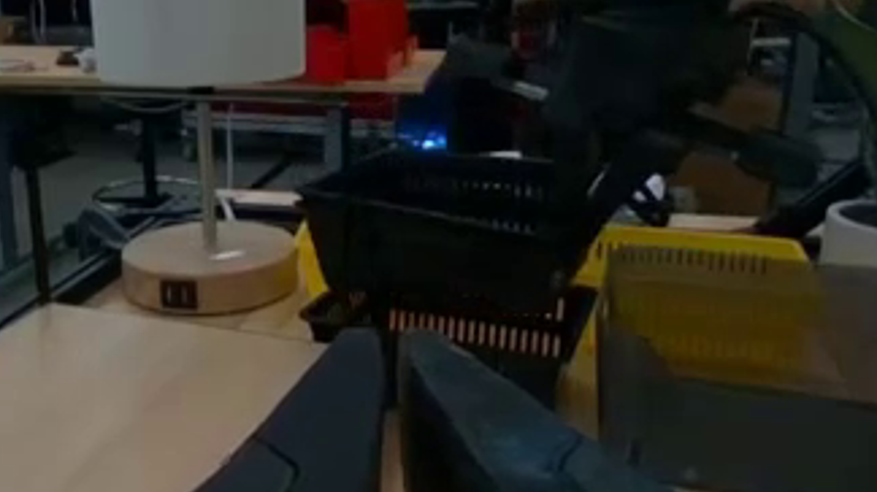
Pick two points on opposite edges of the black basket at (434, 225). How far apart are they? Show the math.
True size ≈ 15.9 cm
Edges: (307, 219), (591, 240)
Size in pixels = √((591 - 307)² + (240 - 219)²) = 285 px
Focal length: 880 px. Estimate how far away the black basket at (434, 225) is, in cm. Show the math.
Depth = focal length × true size / size in pixels = 880 × 15.9 / 285 = 49.1 cm
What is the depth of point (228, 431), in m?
0.425
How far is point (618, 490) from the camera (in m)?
0.066
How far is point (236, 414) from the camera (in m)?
0.439
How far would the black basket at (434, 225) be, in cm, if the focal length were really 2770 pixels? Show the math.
Depth = focal length × true size / size in pixels = 2770 × 15.9 / 285 = 154.5 cm
